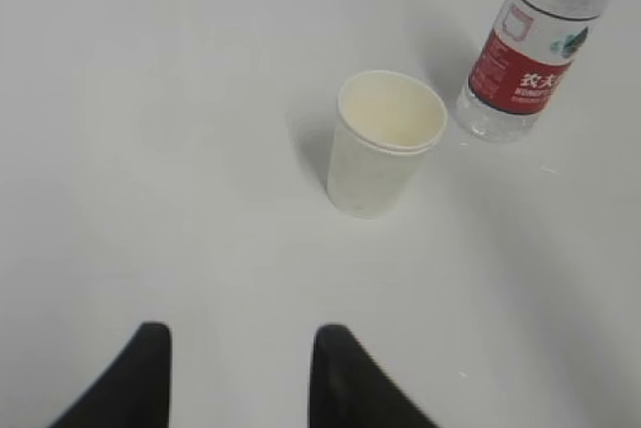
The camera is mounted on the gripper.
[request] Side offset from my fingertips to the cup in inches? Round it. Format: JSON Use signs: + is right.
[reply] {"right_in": 4}
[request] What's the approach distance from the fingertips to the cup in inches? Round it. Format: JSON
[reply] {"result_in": 12}
